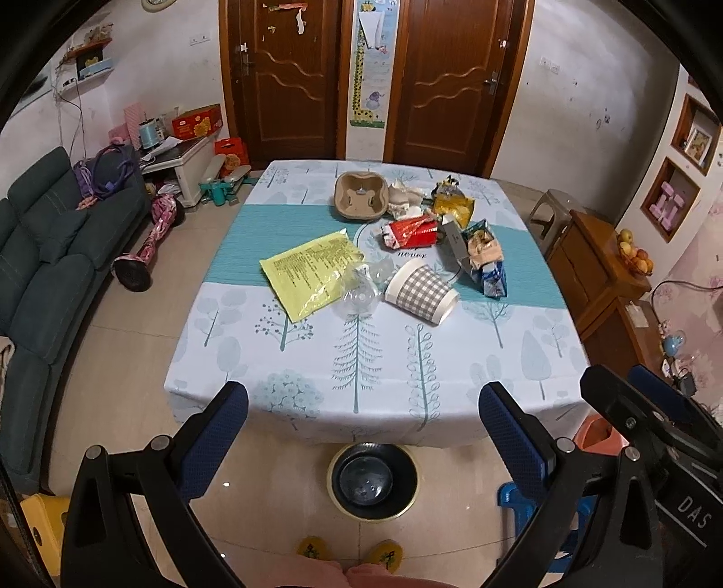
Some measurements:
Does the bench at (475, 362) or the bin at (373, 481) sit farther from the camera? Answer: The bin
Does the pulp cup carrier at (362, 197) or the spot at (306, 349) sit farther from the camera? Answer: The pulp cup carrier at (362, 197)
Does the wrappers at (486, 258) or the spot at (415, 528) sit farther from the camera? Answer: The spot at (415, 528)
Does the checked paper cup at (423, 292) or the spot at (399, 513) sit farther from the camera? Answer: The spot at (399, 513)
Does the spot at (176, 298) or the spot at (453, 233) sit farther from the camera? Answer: The spot at (176, 298)
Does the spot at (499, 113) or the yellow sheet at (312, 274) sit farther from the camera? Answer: The spot at (499, 113)
